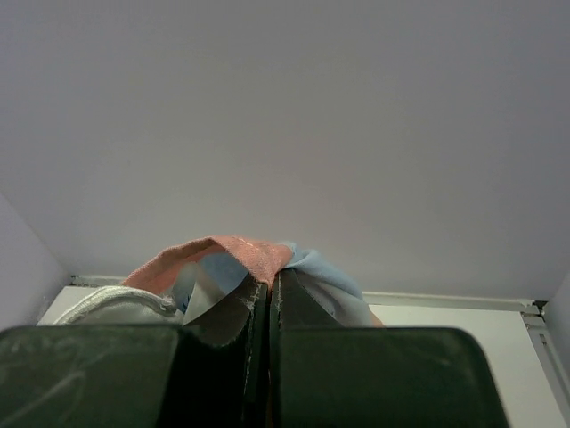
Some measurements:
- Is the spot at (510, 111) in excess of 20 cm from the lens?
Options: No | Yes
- Yes
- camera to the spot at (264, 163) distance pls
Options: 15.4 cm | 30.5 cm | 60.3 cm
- 60.3 cm
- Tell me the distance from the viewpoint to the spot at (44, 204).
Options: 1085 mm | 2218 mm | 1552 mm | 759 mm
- 759 mm
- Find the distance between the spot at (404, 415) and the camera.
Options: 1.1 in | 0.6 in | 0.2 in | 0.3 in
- 1.1 in
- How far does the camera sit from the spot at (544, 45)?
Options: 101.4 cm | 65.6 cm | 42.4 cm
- 42.4 cm
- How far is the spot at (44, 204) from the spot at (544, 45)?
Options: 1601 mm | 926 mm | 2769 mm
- 926 mm
